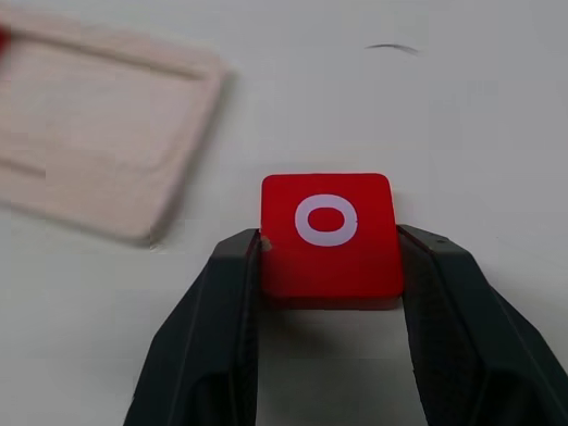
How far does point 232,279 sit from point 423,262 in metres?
0.035

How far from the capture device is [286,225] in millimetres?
96

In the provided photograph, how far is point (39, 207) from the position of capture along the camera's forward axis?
0.350 feet

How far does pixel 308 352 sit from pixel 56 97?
0.098 m

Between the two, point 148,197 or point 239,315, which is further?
point 148,197

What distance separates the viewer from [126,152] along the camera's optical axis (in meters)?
0.113

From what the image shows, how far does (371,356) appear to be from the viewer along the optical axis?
99 millimetres

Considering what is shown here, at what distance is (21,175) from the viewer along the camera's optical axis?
0.362 feet

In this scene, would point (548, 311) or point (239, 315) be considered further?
point (548, 311)

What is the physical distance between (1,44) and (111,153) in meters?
0.056

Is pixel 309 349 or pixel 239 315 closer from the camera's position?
pixel 239 315

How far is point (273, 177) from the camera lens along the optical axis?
0.102 metres

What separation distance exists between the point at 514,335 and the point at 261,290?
0.155 ft

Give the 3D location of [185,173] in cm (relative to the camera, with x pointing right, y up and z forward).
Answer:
(-2.6, 1.0, 11.2)

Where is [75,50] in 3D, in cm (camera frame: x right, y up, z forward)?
(-6.3, 4.9, 12.8)

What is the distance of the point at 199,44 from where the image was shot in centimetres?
12.9

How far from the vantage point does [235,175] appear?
11.3 centimetres

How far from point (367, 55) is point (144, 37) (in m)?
0.068

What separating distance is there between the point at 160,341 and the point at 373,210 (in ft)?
0.176

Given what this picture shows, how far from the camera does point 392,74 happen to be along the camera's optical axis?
129 millimetres

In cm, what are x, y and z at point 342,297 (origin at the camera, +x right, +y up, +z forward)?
(1.2, -1.7, 9.0)
